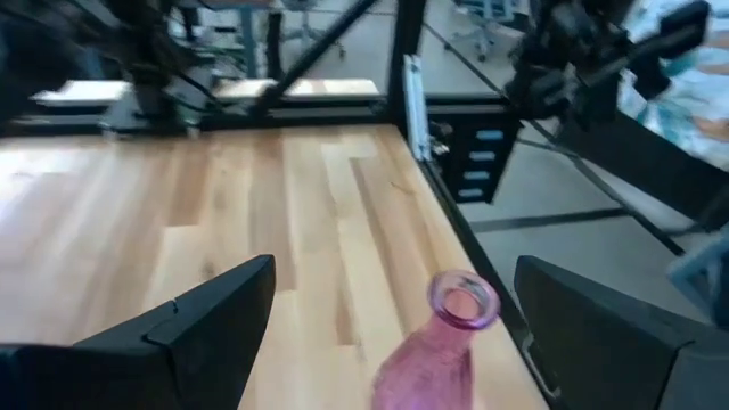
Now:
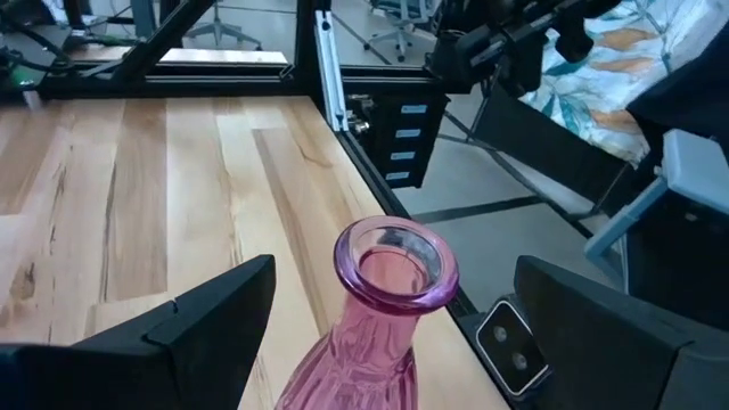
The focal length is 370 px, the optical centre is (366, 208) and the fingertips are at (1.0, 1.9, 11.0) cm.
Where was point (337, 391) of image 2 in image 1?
[423, 373]
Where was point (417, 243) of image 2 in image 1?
[479, 290]
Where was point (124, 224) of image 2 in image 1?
[263, 237]
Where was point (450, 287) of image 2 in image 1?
[490, 317]
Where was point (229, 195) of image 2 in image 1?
[335, 216]
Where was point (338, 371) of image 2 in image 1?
[422, 359]
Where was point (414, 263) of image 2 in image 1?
[475, 300]
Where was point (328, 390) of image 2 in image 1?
[417, 372]
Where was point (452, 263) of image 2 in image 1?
[496, 303]
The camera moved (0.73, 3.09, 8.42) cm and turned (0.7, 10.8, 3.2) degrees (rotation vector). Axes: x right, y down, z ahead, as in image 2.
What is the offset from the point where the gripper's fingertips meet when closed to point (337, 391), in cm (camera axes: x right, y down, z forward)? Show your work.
Same point in image 1: (423, 373)
Lens distortion: small
Corrected for the turn = (423, 373) rotated by (-0.7, -10.8, -3.2) degrees = (362, 375)
Shift in x = 362 - 337 = 25 px
Pixels from centre = 362 - 366 = -4 px
Depth = (focal length * move right - pixels from centre * move ahead) / shift = (370 * 0.73 - (-4) * 8.42) / 25 = (270.1 - (-33.68)) / 25 = 303.78 / 25 = 12.2 cm
Right of the camera = (x - centre x) * depth / focal length = (337 - 366) * 12.2 / 370 = -1.0 cm
Down from the camera = (y - centre y) * depth / focal length = (391 - 208) * 12.2 / 370 = 6.0 cm
Offset = (right, down, depth) - fingertips = (-1.0, 6.0, 12.2) - (1.0, 1.9, 11.0) = (-2.0, 4.1, 1.2) cm
Between the fingers? no
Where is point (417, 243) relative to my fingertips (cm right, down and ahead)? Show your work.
Same point in image 1: (479, 290)
Lens distortion: small
Corrected for the turn = (479, 290) rotated by (-0.7, -10.8, -3.2) degrees = (411, 287)
Shift in y = 287 - 243 = 44 px
Pixels from centre = 287 - 208 = 79 px
Depth = (focal length * move down - pixels from centre * move ahead) / shift = (370 * 3.09 - 79 * 8.42) / 44 = (1143.3 - 665.18) / 44 = 478.12 / 44 = 10.9 cm
Right of the camera = (x - centre x) * depth / focal length = (417 - 366) * 10.9 / 370 = 1.5 cm
Down from the camera = (y - centre y) * depth / focal length = (243 - 208) * 10.9 / 370 = 1.0 cm
Offset = (right, down, depth) - fingertips = (1.5, 1.0, 10.9) - (1.0, 1.9, 11.0) = (0.5, -0.9, -0.1) cm
Between the fingers? yes
